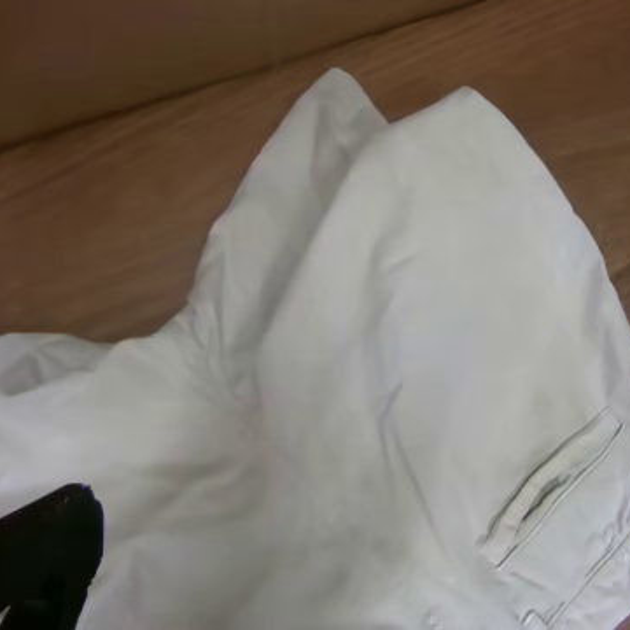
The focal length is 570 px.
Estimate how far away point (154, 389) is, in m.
0.41
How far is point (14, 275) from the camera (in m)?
0.41
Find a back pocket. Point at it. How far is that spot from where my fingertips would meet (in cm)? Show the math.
Where the fingertips would meet: pixel (370, 518), depth ~ 9.5 cm
Back pocket: pixel (578, 504), depth ~ 41.6 cm
Forward = object depth - fingertip depth = 41.6 - 9.5 = 32.1 cm
Right of the fingertips ~ 14.9 cm
Down from the fingertips ~ 10.4 cm
Total distance = sqrt(forward**2 + right**2 + down**2) = sqrt(32.1**2 + 14.9**2 + 10.4**2) = 36.9 cm
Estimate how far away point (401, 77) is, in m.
0.47
